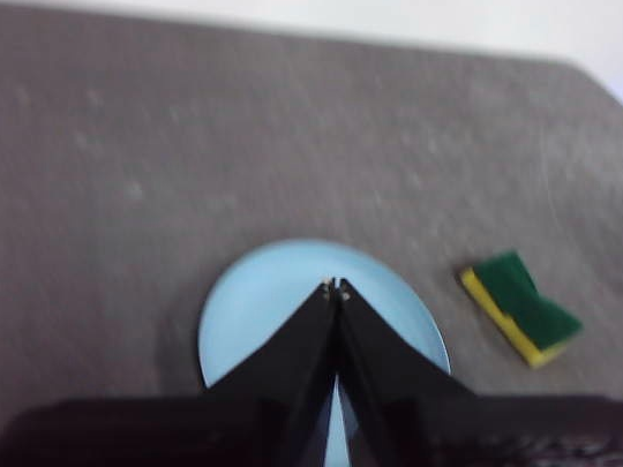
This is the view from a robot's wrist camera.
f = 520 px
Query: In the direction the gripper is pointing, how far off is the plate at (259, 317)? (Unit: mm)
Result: Roughly 256 millimetres
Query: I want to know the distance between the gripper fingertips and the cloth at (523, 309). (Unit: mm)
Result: Roughly 412 millimetres
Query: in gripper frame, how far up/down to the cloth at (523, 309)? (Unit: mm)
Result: 207 millimetres down
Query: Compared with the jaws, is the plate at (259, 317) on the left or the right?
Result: Left
